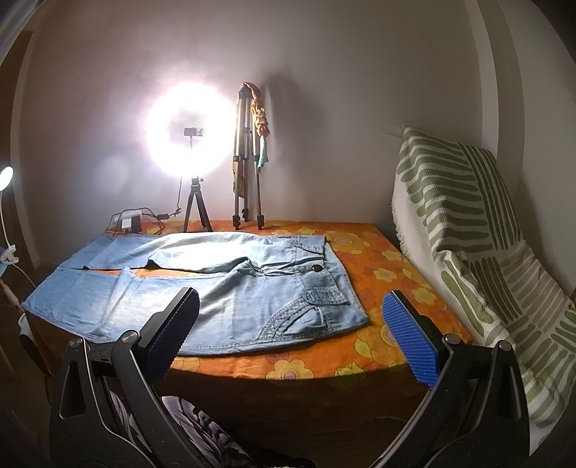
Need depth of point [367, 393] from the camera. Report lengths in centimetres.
29.7 cm.

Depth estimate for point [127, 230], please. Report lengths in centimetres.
72.7 cm.

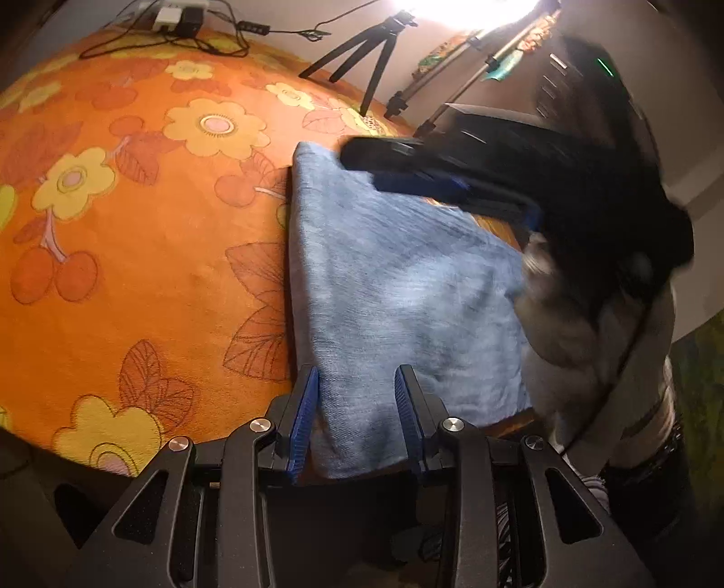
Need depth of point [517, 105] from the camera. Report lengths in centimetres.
45.9 cm.

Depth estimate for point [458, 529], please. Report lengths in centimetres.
4.1 cm.

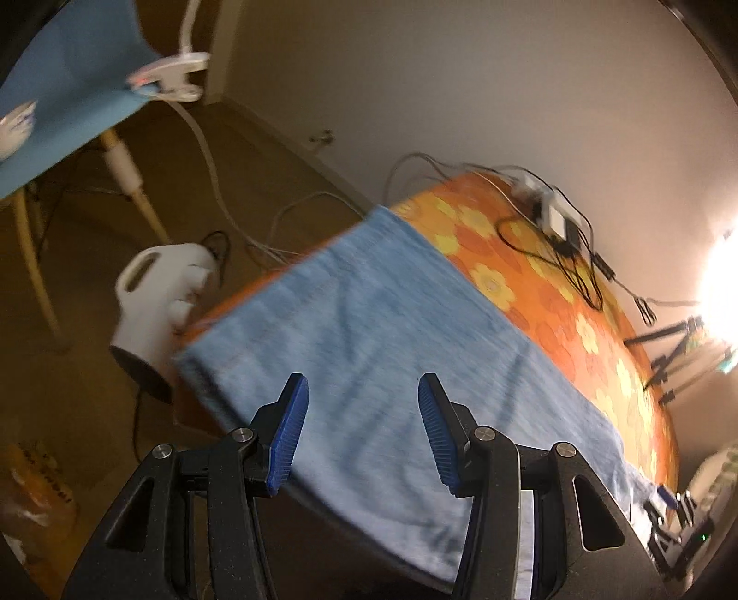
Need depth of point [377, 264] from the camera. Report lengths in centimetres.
24.1 cm.

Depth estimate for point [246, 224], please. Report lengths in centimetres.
62.4 cm.

